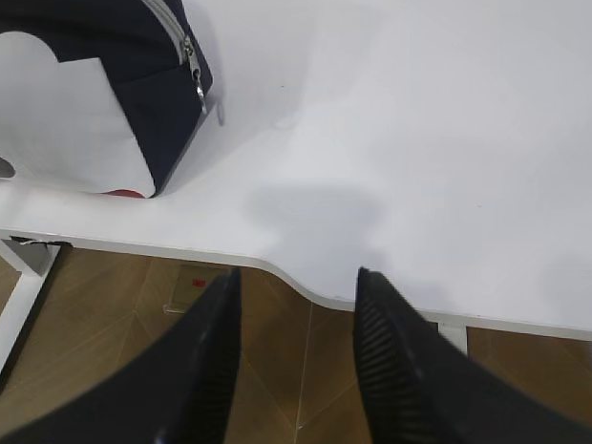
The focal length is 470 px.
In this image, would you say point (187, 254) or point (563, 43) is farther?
point (563, 43)

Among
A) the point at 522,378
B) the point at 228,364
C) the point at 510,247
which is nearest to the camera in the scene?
the point at 228,364

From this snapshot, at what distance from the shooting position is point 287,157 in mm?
390

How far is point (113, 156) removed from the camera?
0.331 metres

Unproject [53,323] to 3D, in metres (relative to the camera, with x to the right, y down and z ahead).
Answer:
(-0.580, 0.242, 1.148)

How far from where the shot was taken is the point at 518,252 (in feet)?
1.112

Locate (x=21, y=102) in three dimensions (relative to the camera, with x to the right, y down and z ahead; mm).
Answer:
(-165, -72, 284)

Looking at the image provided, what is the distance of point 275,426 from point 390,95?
0.837m

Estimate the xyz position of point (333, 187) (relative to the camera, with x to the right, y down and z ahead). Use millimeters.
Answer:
(30, -27, 372)

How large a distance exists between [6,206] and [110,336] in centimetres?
83.9

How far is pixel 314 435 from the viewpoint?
1.026 meters

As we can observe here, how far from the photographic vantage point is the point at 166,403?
68mm

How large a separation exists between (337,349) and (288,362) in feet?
0.389

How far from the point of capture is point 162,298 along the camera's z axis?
3.878ft

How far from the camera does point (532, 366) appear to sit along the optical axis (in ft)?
3.643

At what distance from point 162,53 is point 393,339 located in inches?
10.26

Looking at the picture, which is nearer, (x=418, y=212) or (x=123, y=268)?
(x=418, y=212)

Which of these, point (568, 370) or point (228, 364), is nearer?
point (228, 364)

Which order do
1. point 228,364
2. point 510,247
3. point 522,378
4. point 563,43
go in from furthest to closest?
1. point 522,378
2. point 563,43
3. point 510,247
4. point 228,364

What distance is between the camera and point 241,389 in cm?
107.6

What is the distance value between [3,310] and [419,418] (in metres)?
1.309

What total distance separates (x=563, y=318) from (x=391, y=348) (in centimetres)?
28.0

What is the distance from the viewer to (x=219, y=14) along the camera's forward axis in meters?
0.496
